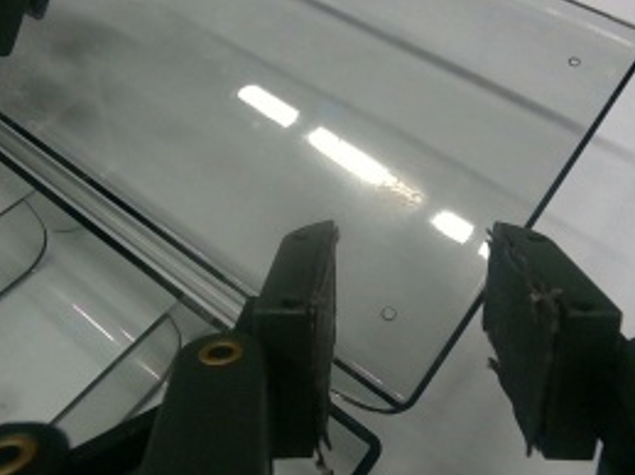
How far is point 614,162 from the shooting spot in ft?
0.625

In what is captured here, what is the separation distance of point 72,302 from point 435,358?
108 millimetres

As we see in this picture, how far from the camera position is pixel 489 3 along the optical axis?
0.250m

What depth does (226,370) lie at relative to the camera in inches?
2.68

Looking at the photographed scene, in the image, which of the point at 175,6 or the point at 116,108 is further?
the point at 175,6

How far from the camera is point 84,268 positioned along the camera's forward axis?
170 millimetres

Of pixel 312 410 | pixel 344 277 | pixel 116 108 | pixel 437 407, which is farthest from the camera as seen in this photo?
pixel 116 108

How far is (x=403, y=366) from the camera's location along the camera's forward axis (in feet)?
0.489

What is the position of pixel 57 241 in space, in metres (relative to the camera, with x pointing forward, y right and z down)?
(0.176, -0.082, 0.001)

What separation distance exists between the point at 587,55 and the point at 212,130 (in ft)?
0.543

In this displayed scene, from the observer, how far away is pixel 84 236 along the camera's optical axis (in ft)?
0.580

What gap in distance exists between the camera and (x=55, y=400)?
14.7 centimetres

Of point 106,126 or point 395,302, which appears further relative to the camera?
point 106,126

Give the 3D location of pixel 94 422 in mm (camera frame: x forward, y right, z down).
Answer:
(142, -57, 48)

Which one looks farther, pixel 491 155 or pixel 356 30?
pixel 356 30

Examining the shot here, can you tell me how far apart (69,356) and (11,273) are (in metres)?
0.037

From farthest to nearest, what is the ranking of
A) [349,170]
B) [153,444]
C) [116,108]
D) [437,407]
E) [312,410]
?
[116,108] > [349,170] > [437,407] > [312,410] > [153,444]

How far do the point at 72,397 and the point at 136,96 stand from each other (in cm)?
12.1

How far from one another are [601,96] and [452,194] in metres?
0.087

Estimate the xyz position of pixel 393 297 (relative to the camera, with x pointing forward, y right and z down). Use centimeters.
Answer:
(16.2, 2.4, 1.8)

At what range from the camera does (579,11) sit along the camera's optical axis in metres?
0.246

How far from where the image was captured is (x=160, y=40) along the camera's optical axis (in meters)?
0.237

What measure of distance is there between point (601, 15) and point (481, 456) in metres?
0.217
